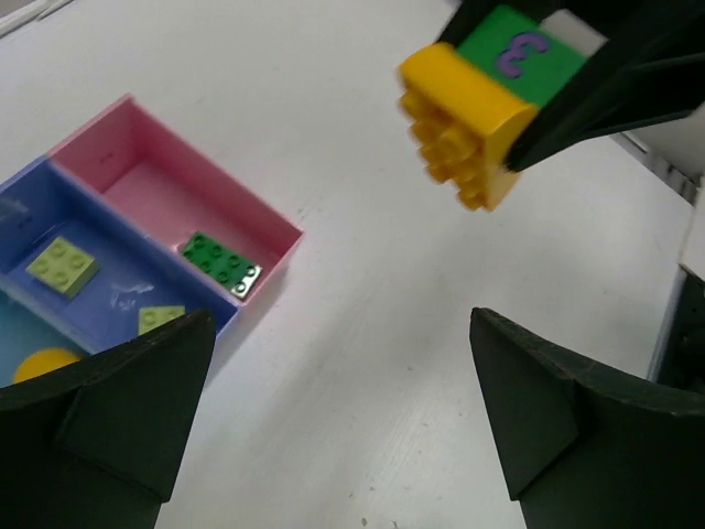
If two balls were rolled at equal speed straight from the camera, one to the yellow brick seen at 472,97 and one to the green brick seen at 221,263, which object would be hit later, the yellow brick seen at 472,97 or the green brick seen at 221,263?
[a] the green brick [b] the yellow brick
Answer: a
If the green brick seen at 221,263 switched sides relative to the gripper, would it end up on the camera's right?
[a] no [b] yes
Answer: b
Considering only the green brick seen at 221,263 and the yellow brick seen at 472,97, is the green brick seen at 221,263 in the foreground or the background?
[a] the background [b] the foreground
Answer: a
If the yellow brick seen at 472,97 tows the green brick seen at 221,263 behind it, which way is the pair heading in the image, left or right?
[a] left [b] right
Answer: b
